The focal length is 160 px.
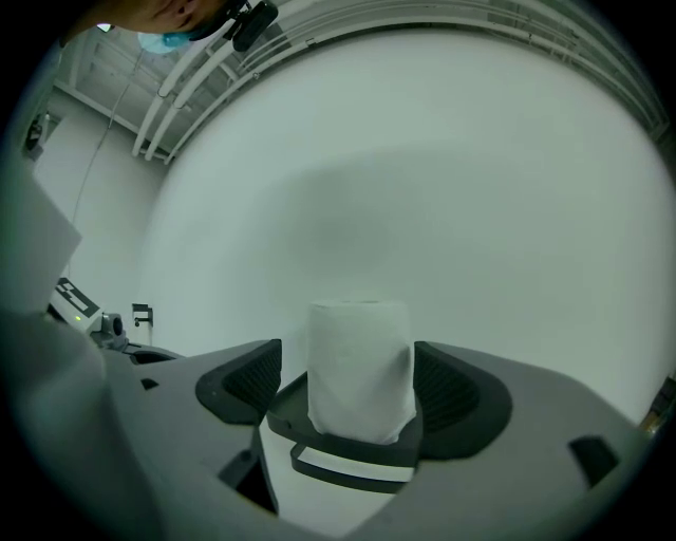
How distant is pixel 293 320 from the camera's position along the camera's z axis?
210 mm

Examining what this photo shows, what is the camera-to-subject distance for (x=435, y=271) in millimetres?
159

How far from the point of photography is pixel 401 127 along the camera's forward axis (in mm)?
201

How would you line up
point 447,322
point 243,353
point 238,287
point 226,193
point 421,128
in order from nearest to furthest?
point 243,353 → point 447,322 → point 421,128 → point 238,287 → point 226,193

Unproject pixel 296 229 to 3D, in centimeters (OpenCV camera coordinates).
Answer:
(-6.7, -5.6, 23.2)

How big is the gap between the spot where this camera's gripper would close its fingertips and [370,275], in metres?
0.097

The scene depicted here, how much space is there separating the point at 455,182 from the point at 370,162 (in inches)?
4.78

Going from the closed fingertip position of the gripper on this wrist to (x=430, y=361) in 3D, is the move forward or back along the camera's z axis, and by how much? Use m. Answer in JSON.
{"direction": "back", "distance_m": 0.043}

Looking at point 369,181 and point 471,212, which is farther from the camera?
point 369,181

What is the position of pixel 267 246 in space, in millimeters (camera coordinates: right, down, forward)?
(-120, -33, 248)

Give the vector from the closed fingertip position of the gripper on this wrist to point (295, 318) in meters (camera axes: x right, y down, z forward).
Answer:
(-0.056, 0.018, 0.103)

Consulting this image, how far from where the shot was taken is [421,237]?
0.555 ft

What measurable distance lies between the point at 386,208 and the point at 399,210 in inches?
0.68

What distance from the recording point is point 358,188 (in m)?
0.207

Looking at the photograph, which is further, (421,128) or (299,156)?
(299,156)

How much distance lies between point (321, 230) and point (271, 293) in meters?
0.120

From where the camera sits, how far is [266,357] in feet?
0.220

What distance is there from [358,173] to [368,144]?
0.063m

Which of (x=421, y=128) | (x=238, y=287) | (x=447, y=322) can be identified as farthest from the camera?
(x=238, y=287)

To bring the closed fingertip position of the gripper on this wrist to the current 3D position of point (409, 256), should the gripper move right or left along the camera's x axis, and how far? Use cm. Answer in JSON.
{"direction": "right", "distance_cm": 8.4}

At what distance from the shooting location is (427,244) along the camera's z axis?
6.54 inches

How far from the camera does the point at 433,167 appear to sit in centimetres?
17.5

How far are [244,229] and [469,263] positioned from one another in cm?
36.0

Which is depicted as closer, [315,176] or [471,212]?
[471,212]

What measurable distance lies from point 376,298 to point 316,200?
165mm

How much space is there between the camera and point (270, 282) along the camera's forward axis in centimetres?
23.4

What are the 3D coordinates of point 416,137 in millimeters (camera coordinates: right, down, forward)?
(115, -195, 189)
